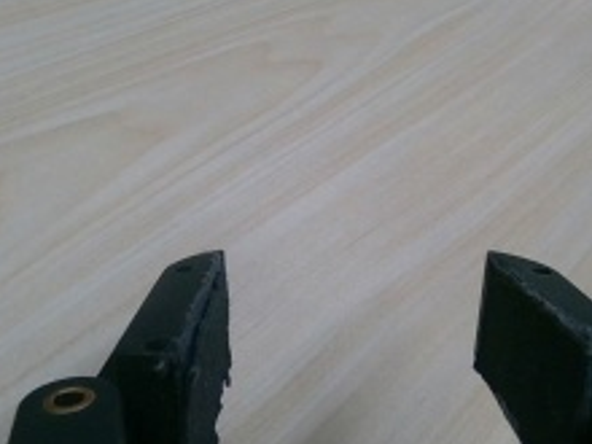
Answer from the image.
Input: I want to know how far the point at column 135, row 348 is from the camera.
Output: about 7.2 centimetres
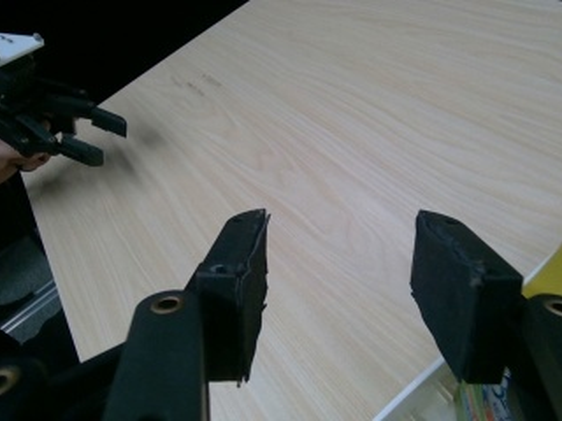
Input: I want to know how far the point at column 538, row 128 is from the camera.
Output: about 31.4 centimetres
